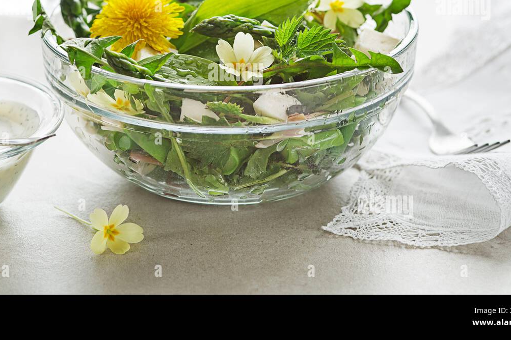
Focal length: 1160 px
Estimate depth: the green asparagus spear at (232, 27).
~23.8 inches.
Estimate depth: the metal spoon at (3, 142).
~23.2 inches.
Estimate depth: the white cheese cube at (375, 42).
~24.9 inches.
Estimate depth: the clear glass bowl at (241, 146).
~22.7 inches.
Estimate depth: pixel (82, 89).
~23.3 inches.
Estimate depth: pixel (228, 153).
~22.8 inches.
